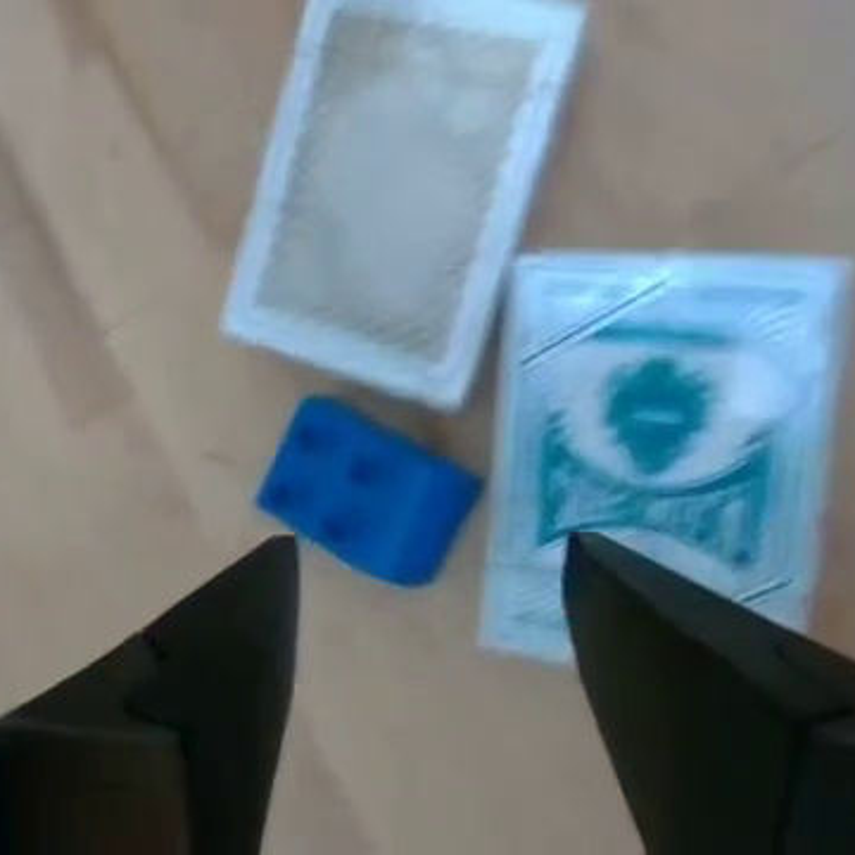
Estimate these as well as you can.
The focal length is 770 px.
> Which direction in the image, down or up, should the small blue brick at (376, 497) be moved toward the teal-printed white packet?
up
> For the teal-printed white packet to end up at the small blue brick at (376, 497), does it shift right or left?
left
> Does the gripper overshoot the teal-printed white packet with its fingertips when it advances 0.03 m in its pointing direction? Reply YES or NO.
NO
